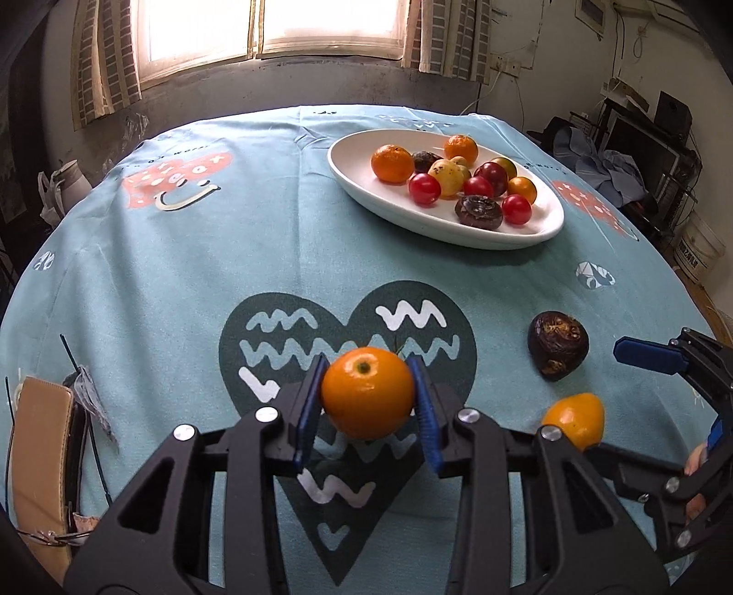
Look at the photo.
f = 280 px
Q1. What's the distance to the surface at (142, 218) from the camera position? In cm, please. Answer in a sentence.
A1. The range from the camera to the surface at (142, 218) is 20.0 cm.

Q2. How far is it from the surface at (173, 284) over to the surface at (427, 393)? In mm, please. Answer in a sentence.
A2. As the crow flies, the surface at (173, 284) to the surface at (427, 393) is 173 mm.

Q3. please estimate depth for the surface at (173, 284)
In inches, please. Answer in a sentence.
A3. From the lens, the surface at (173, 284) is about 6.3 in away.

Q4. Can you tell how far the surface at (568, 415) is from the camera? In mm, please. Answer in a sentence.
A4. Looking through the camera, the surface at (568, 415) is about 99 mm away.

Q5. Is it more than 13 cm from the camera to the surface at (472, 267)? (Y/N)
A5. Y

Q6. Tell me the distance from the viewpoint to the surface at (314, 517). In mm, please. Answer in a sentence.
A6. The estimated depth of the surface at (314, 517) from the camera is 87 mm.

